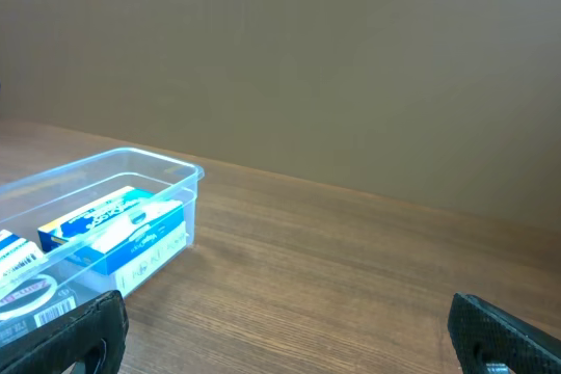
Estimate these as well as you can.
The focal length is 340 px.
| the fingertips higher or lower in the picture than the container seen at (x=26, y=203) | Lower. |
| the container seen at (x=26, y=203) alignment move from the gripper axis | Left: 27.2 cm, then down: 8.3 cm. |
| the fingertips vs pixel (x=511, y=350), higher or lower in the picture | Higher. |
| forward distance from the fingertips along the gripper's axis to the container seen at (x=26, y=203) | 22.2 cm. |
